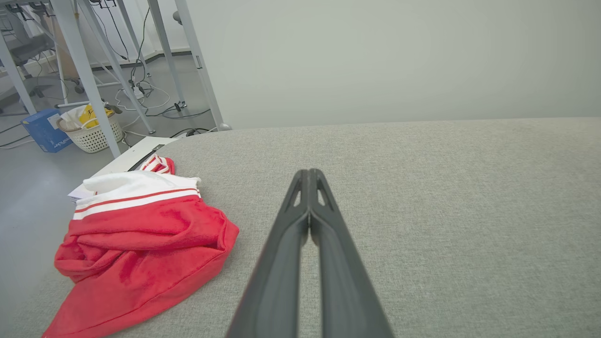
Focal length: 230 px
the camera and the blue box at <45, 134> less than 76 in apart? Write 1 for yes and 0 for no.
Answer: 1
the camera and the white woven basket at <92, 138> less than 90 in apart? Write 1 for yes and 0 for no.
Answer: 1
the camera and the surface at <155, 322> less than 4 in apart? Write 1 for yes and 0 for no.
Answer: 0
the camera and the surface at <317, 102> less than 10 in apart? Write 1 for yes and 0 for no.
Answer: 0
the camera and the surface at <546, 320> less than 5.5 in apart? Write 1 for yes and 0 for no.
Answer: 0
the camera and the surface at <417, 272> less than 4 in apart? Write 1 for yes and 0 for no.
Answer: 0
